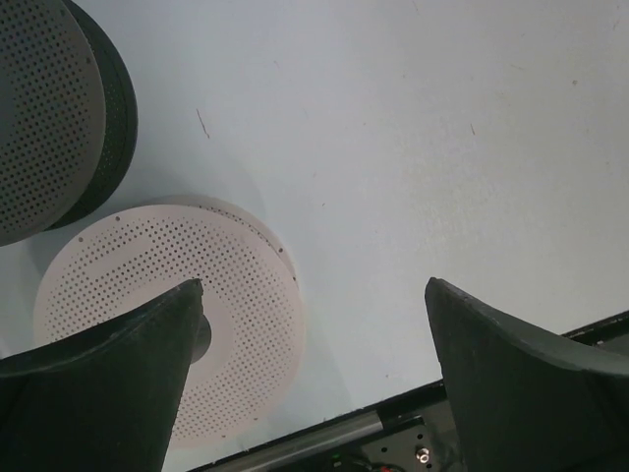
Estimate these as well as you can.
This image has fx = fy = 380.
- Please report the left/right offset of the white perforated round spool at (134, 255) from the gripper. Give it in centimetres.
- 12.8 cm to the left
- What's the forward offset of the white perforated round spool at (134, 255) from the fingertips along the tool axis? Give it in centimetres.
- 8.0 cm
